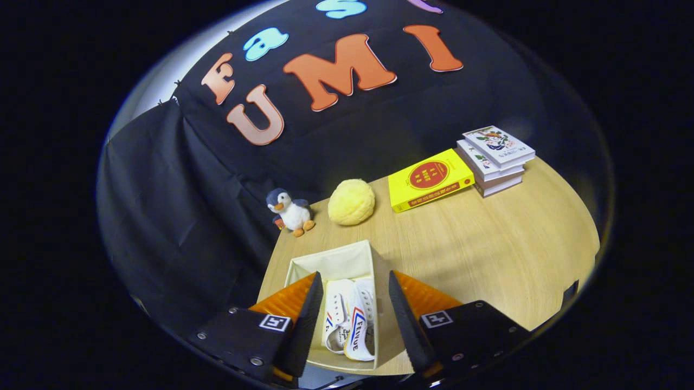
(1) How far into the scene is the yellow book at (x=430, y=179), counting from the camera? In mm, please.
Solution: 512 mm
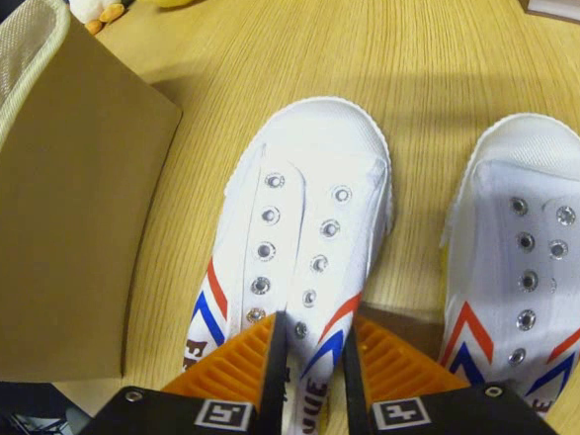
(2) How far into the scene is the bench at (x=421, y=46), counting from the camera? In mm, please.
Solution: 203 mm
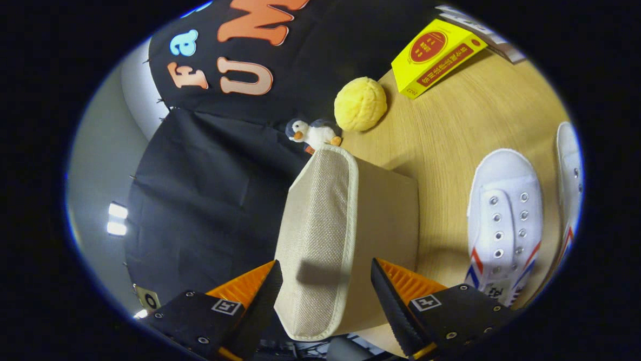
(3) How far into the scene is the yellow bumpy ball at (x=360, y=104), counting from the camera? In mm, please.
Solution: 376 mm
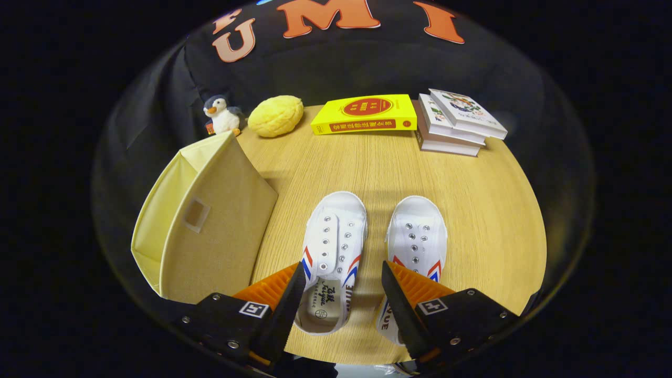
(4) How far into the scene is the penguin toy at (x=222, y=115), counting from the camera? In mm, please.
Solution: 458 mm
